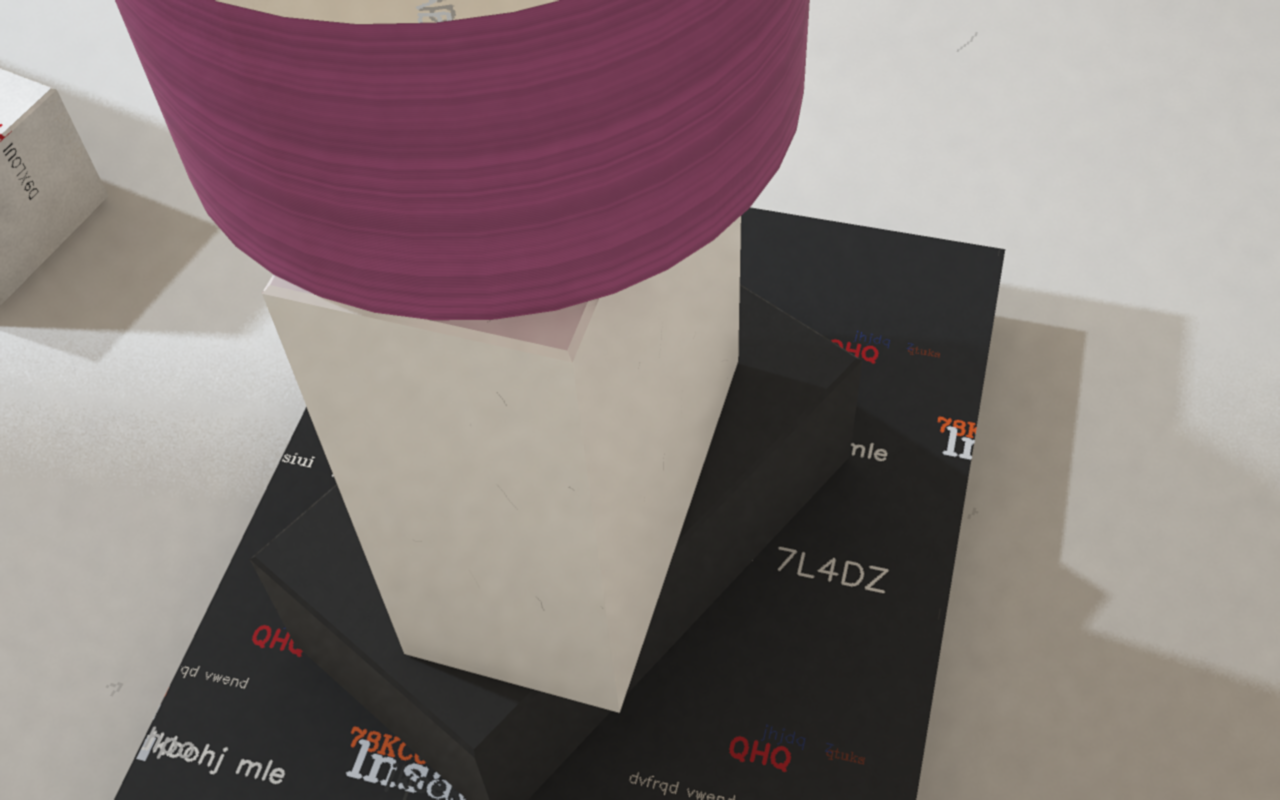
[request] Please report the distance between the lens and the point at (296, 446). Round it.
[reply] 30 cm
[request] Please determine whether the point at (971, 417) is closer to the camera than the point at (802, 736).
[reply] no
[request] Find the depth of the point at (242, 335). Round it.
[reply] 34 cm
[request] Please tell me the depth of the point at (413, 307) as seen from the camera. Round it.
[reply] 15 cm
[request] distance from camera to the point at (874, 506)? Round it.
[reply] 28 cm
[request] For the log: distance between the point at (874, 506) and the point at (971, 417)? Round it.
[reply] 3 cm
